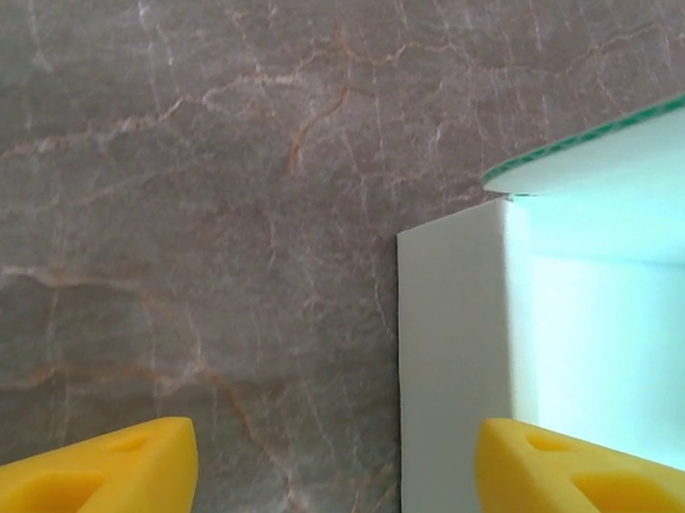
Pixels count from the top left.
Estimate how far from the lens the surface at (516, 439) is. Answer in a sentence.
The distance from the camera to the surface at (516, 439) is 81mm.
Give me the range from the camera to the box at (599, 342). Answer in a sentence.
Relative to the camera, the box at (599, 342) sits at a depth of 171mm.
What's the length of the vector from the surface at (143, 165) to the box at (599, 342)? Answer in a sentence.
The real-world distance between the surface at (143, 165) and the box at (599, 342) is approximately 148mm.
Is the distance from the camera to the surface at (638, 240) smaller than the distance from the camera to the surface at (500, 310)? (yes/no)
No
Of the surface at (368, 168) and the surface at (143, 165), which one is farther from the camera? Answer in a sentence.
Of the surface at (143, 165) and the surface at (368, 168), the one sitting further away is the surface at (368, 168).
